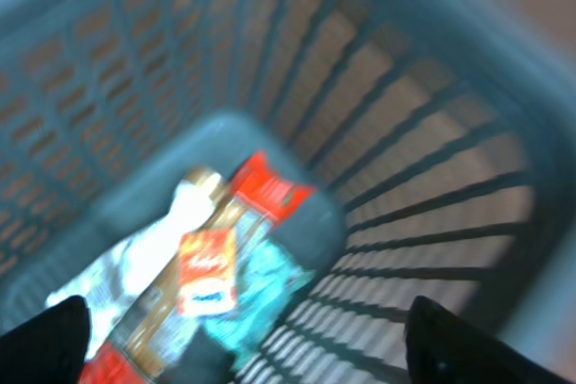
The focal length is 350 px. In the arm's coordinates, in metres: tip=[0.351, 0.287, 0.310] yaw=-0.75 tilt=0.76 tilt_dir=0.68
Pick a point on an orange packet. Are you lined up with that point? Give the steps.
Orange packet: pixel (207, 294)
Spot straight below the gripper: (208, 304)
Offset right in the image ≈ -0.002 m
Offset up in the image ≈ 0.008 m
Image right, in the arm's axes = (cos(yaw), sin(yaw)) = (cos(-0.75), sin(-0.75)) = (0.732, -0.682)
Image up, in the arm's axes = (-sin(yaw), cos(yaw)) = (0.682, 0.732)
Move = offset right * image right + offset up * image up = -0.002 * (0.732, -0.682) + 0.008 * (0.682, 0.732) = (0.004, 0.007) m
Target = tip + move = (0.351, 0.287) + (0.004, 0.007) = (0.355, 0.294) m
Distance to move = sqrt(0.004^2 + 0.007^2) = 0.008 m
Lined up (within 0.02 m)? 0.008 < 0.02, so yes
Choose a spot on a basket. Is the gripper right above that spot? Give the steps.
Basket: pixel (73, 97)
Spot straight below the gripper: (208, 304)
Offset right in the image ≈ -0.104 m
Offset up in the image ≈ 0.137 m
Image right, in the arm's axes = (cos(yaw), sin(yaw)) = (cos(-0.75), sin(-0.75)) = (0.732, -0.682)
Image up, in the arm's axes = (-sin(yaw), cos(yaw)) = (0.682, 0.732)
Move = offset right * image right + offset up * image up = -0.104 * (0.732, -0.682) + 0.137 * (0.682, 0.732) = (0.017, 0.171) m
Target = tip + move = (0.351, 0.287) + (0.017, 0.171) = (0.368, 0.458) m
Distance to move = sqrt(0.017^2 + 0.171^2) = 0.172 m
Lined up (within 0.02 m)? 0.172 >= 0.02, so no
